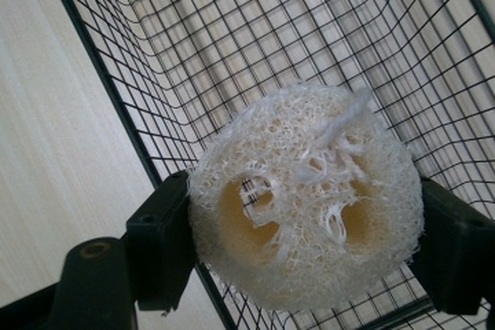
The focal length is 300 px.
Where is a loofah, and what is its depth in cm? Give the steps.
Pixel: (305, 209)
Edges: (246, 110), (359, 296)
Size in the image = sqrt((359 - 246)^2 + (296 - 110)^2) = 218 px
Actual size ≈ 5.1 cm
Depth = focal length * actual size / size in the image = 300 * 5.1 / 218 = 7.0 cm
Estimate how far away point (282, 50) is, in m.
0.197
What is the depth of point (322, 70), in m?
0.194
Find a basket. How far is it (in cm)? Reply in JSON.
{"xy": [193, 58], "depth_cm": 20.2}
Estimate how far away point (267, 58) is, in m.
0.198
